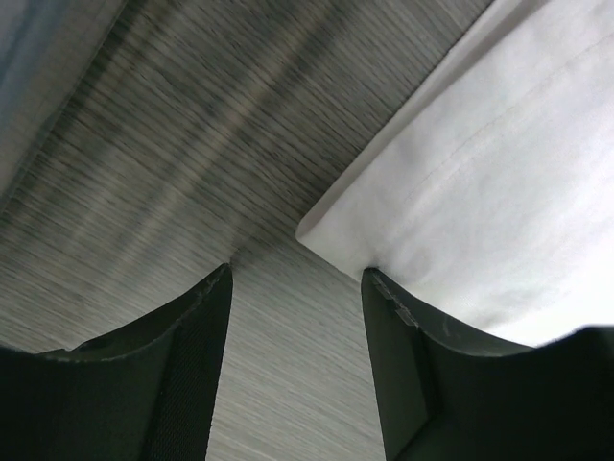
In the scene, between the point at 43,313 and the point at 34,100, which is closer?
the point at 34,100

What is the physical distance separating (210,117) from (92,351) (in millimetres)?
84

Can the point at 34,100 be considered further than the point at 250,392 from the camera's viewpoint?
No

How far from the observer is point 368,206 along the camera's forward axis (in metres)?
0.143

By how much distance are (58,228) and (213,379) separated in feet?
0.276

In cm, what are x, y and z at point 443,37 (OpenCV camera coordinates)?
(4.4, -6.2, 12.0)

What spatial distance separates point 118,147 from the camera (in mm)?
130

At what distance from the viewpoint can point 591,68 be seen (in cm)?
12.5

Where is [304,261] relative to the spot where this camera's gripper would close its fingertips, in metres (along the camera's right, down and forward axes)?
(0.002, -0.007, 0.003)

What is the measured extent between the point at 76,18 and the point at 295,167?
81mm

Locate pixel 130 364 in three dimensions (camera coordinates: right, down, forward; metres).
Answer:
(-0.029, 0.022, 0.062)

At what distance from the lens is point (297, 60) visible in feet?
0.397

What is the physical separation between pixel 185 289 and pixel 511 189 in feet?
0.442

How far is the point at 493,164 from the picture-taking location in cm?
13.8

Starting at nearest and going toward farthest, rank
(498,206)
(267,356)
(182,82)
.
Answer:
1. (182,82)
2. (498,206)
3. (267,356)

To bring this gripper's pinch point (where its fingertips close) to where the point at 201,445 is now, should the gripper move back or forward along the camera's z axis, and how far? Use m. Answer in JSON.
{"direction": "back", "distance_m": 0.044}

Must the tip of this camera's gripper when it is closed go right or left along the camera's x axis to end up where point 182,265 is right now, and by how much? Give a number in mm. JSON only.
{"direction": "left", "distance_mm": 47}

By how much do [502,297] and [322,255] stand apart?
0.081m

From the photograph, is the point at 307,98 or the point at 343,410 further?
the point at 343,410

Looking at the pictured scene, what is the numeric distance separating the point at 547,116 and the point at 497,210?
0.037 m

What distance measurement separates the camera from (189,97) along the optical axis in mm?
124

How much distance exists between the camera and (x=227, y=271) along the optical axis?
0.479ft

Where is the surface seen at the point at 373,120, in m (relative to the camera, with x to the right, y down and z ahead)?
(0.023, -0.039, 0.130)

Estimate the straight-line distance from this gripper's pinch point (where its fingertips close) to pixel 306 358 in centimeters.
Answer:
4.6

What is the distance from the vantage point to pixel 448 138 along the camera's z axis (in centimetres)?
13.3

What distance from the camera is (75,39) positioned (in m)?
0.116

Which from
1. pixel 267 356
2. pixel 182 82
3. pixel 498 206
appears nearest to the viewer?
pixel 182 82
